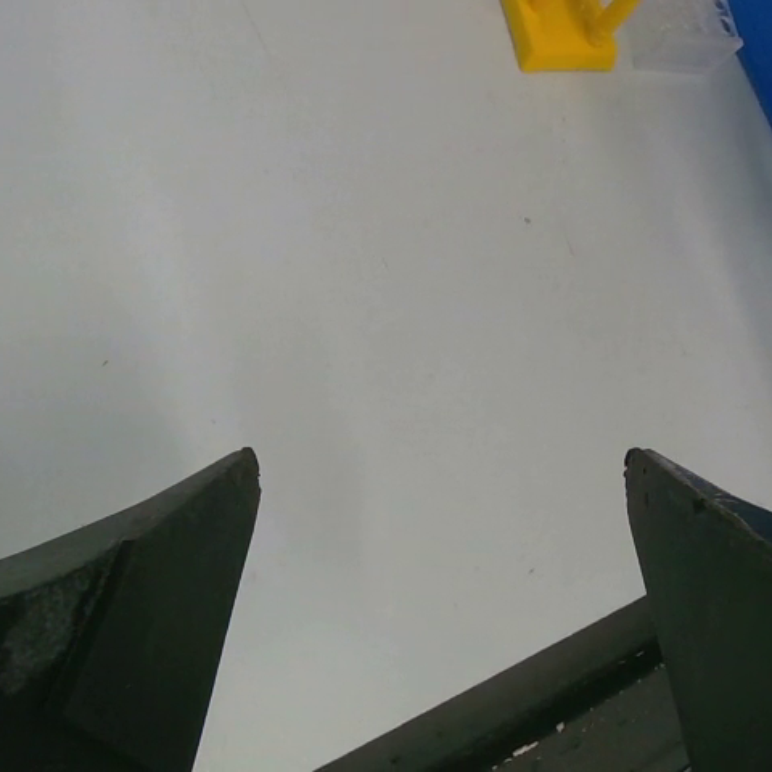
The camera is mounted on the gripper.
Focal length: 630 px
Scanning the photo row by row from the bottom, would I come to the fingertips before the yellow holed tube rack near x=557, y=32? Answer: Yes.
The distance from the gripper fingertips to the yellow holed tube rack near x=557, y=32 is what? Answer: 383 millimeters away.
